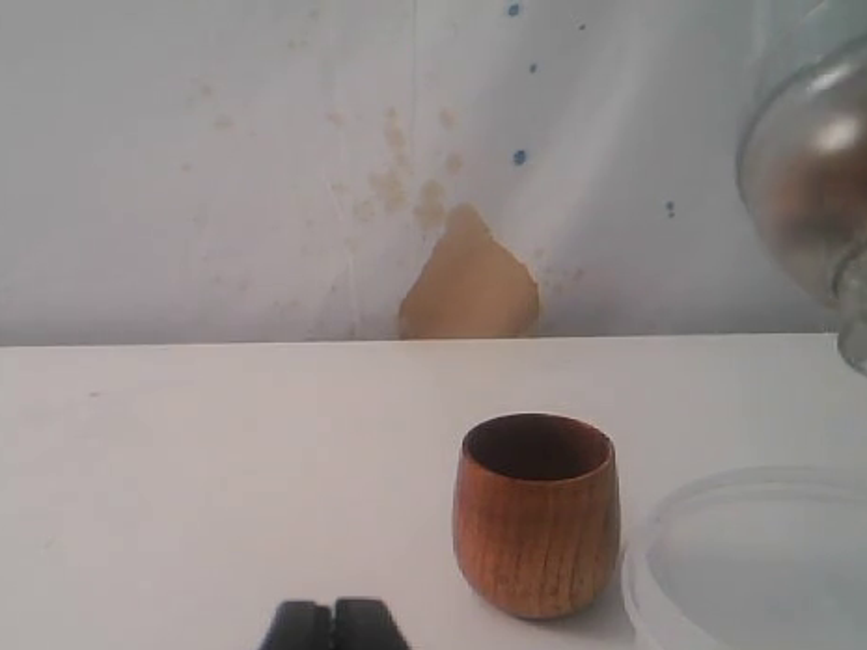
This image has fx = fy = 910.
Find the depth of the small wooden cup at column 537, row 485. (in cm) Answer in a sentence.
The z-distance from the camera to the small wooden cup at column 537, row 485 is 37.7 cm.
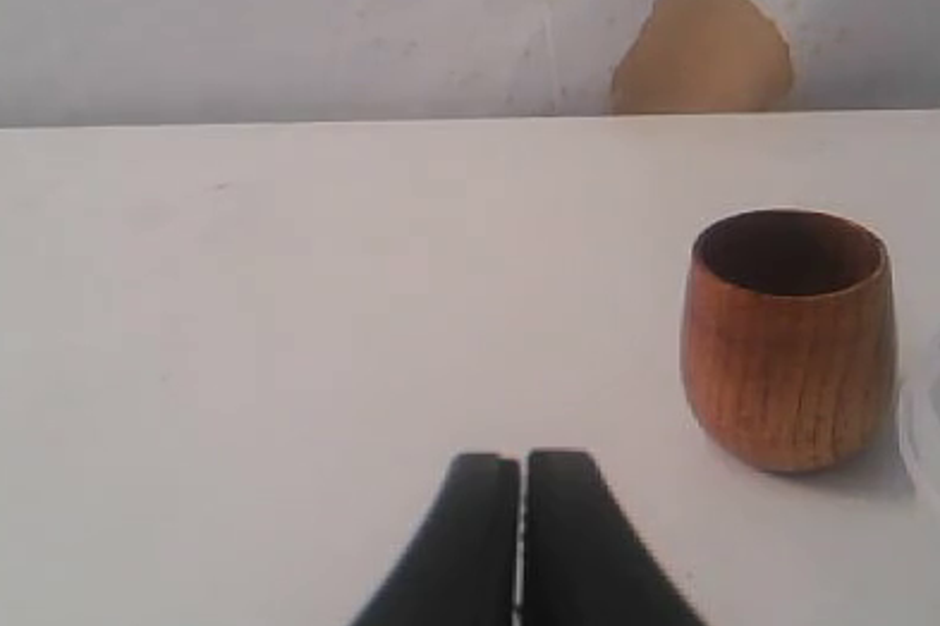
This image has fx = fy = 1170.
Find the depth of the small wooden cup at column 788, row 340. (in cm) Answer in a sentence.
The z-distance from the camera to the small wooden cup at column 788, row 340 is 38.1 cm.
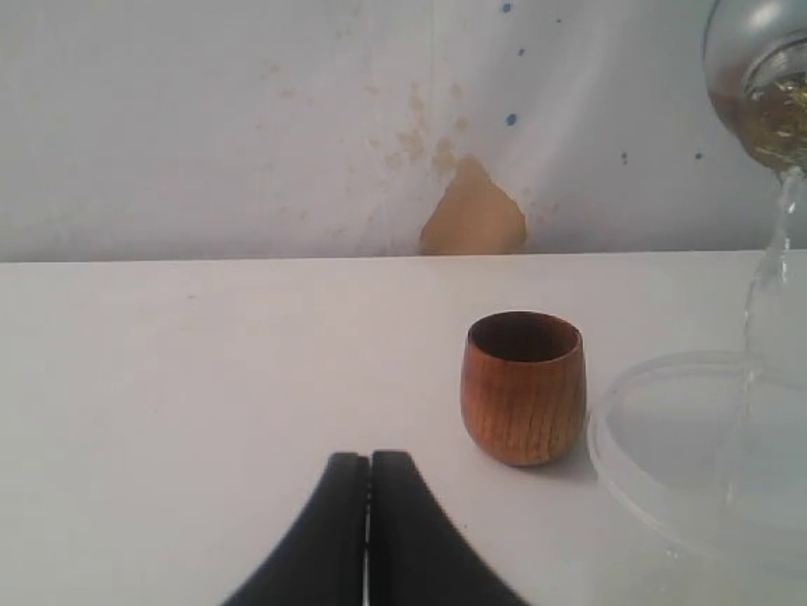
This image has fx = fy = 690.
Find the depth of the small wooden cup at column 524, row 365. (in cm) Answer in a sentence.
The z-distance from the camera to the small wooden cup at column 524, row 365 is 37.8 cm.
